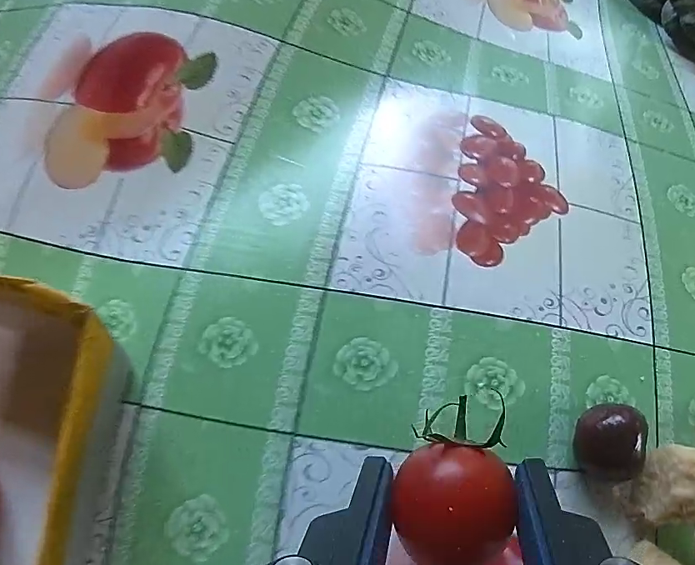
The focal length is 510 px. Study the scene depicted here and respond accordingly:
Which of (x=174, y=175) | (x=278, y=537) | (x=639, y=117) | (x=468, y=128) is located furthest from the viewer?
(x=639, y=117)

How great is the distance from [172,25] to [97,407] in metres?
0.197

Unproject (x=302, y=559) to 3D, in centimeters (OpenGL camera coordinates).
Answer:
(-0.9, -4.6, -7.8)

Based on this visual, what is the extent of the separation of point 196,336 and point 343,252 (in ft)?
0.223

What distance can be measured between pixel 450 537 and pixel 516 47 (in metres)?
0.299

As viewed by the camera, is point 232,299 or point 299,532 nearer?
point 299,532

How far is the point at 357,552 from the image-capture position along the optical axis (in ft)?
0.265

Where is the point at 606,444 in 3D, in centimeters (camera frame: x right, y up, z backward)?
(8.7, -5.5, -15.3)

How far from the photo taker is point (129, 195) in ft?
0.714

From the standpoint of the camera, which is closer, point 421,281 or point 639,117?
point 421,281

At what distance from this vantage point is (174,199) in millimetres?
221

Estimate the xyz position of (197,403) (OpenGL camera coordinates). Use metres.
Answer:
(-0.056, -0.042, -0.178)

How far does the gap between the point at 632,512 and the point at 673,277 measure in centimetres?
11.9

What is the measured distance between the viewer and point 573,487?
6.42 inches

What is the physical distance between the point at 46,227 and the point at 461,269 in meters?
0.187

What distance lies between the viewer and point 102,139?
0.722 feet

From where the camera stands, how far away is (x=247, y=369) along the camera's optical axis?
185mm

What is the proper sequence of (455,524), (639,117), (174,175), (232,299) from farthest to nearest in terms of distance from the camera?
(639,117), (174,175), (232,299), (455,524)

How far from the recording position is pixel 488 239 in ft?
0.707

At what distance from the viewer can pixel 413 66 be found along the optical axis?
10.69 inches

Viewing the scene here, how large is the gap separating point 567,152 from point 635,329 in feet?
0.345

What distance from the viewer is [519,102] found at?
26.6 cm

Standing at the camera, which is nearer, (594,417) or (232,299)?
(594,417)
